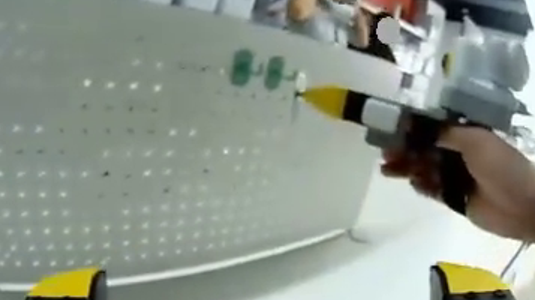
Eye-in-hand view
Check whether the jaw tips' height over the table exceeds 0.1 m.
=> Yes.
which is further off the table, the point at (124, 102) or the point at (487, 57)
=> The point at (487, 57).
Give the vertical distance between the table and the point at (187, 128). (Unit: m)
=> Roughly 0.236 m.
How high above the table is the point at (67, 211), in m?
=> Roughly 0.132 m.
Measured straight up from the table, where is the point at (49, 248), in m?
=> Roughly 0.077 m.
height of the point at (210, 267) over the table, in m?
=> Roughly 0.000 m.
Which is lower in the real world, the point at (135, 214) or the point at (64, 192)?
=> The point at (135, 214).
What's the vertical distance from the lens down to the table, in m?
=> Roughly 0.356 m.
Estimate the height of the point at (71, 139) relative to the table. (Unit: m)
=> Roughly 0.222 m.
